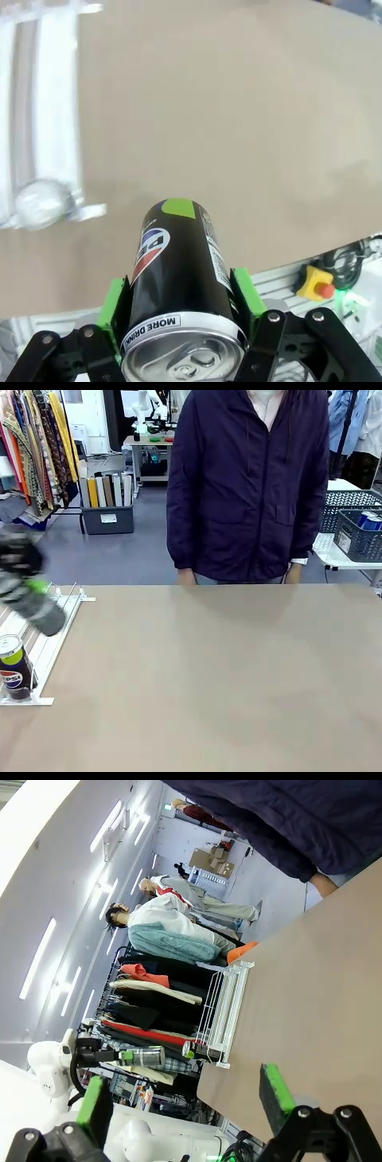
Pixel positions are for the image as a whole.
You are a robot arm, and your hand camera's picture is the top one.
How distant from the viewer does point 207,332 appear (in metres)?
0.101

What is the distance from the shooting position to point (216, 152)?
0.490 meters

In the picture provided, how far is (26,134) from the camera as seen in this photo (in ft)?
1.312

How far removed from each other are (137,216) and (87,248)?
9.7 cm

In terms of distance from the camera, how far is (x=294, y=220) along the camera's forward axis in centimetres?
53.3

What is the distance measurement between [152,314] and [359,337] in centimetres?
89.4

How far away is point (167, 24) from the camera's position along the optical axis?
468 mm

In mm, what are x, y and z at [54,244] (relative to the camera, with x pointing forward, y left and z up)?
(419, 216, -86)

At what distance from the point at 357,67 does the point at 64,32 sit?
0.661 meters

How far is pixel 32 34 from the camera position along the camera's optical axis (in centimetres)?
39.5

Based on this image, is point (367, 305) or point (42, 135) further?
point (367, 305)

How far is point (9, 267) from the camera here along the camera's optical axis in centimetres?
39.7

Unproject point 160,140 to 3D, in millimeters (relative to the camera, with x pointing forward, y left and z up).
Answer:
(465, 49, 82)

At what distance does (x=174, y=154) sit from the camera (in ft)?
1.545

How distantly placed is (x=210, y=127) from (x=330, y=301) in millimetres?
605

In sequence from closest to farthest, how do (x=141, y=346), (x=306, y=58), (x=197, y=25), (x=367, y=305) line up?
(x=141, y=346) → (x=197, y=25) → (x=306, y=58) → (x=367, y=305)

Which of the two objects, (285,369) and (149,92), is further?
(285,369)

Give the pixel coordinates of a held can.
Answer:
(179, 271)
